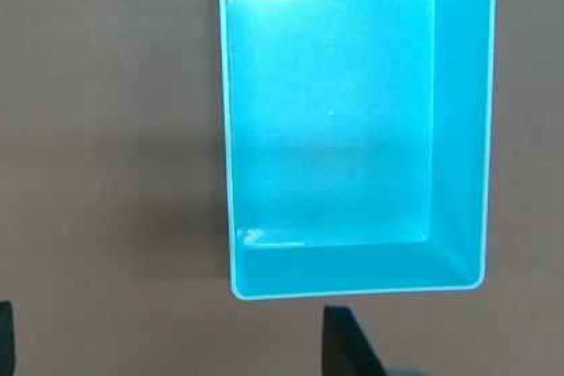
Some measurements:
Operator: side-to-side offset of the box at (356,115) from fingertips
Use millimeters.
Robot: right 175
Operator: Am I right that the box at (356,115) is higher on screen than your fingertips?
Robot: yes
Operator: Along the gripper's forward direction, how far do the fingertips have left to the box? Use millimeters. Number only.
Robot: 409
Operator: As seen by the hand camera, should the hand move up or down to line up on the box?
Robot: up
